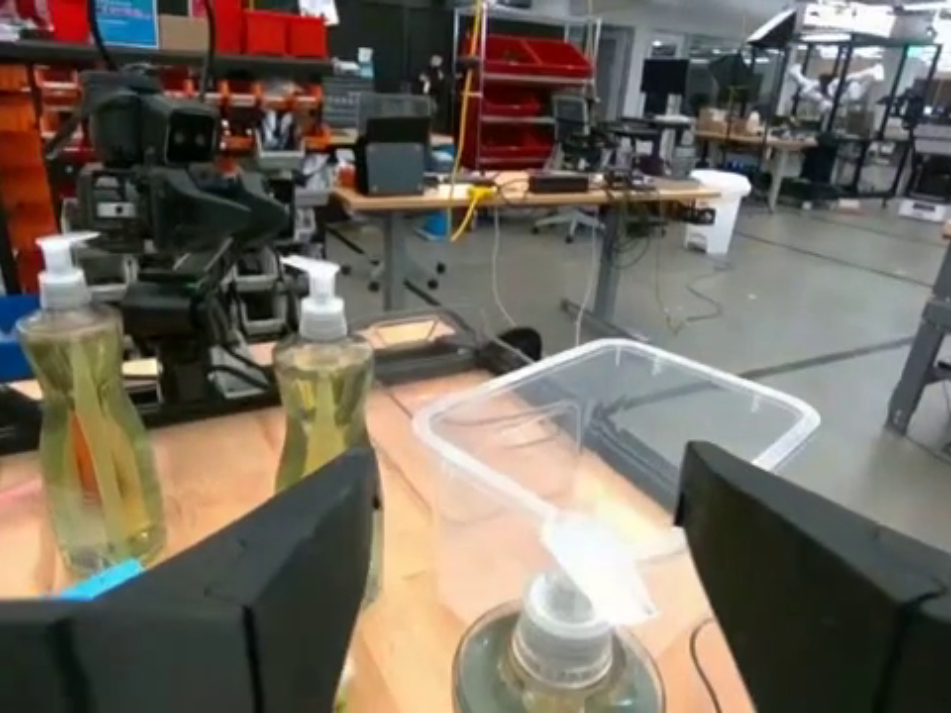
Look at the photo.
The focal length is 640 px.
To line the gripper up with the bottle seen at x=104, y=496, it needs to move 270 millimetres left.
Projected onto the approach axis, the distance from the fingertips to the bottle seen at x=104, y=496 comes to 300 millimetres.
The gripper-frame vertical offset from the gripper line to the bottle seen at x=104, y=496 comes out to 198 millimetres down.
